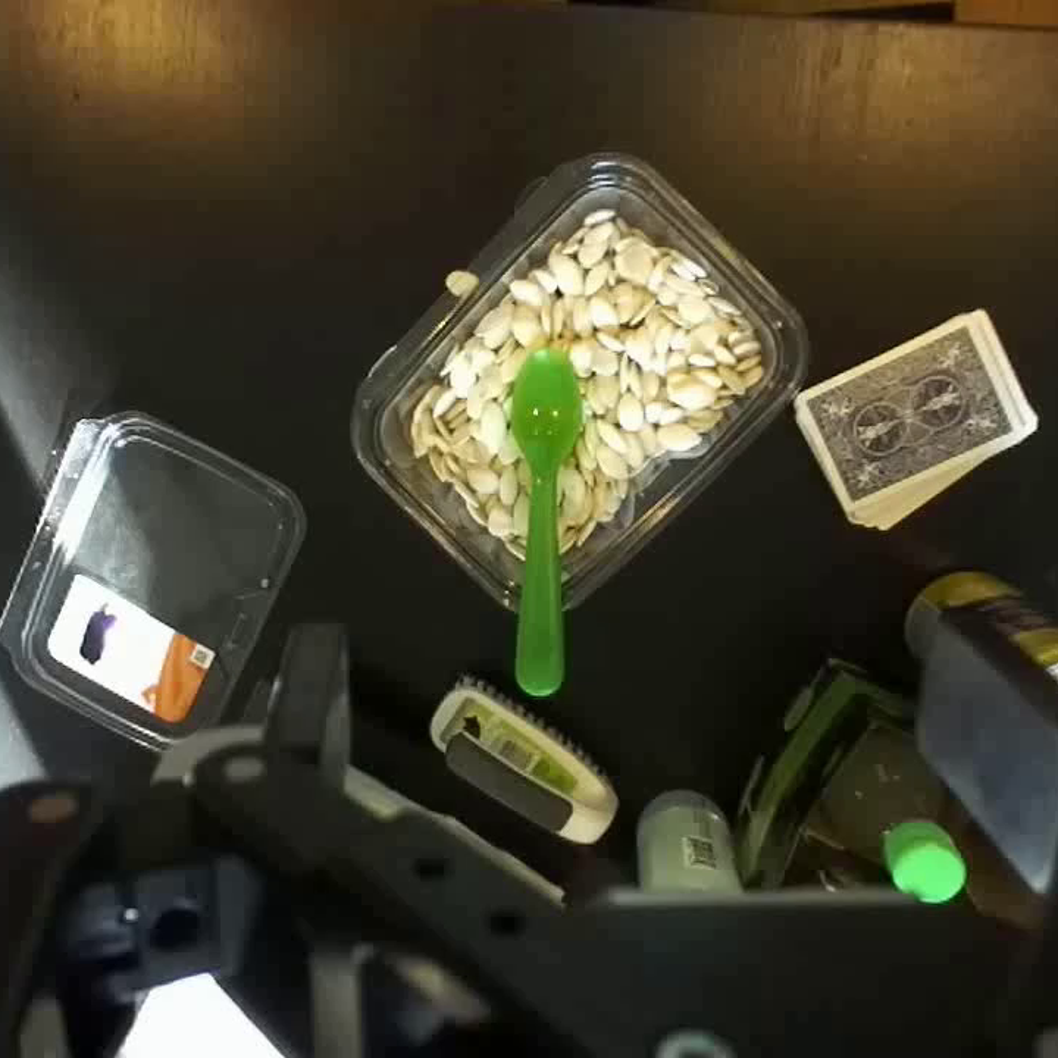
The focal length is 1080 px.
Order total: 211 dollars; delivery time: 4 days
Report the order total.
211 dollars
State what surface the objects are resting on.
The objects are on a dark tabletop.
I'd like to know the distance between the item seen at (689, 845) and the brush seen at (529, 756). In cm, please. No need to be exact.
roughly 9cm
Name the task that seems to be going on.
Scooping or transferring seeds
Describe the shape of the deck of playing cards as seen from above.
Rectangular
